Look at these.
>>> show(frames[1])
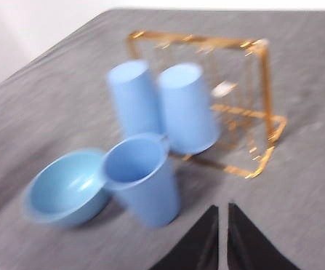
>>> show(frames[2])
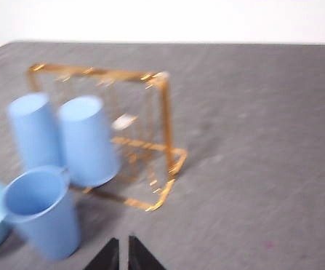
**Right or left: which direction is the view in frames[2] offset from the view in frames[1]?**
right

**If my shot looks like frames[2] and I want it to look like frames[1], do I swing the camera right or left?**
left

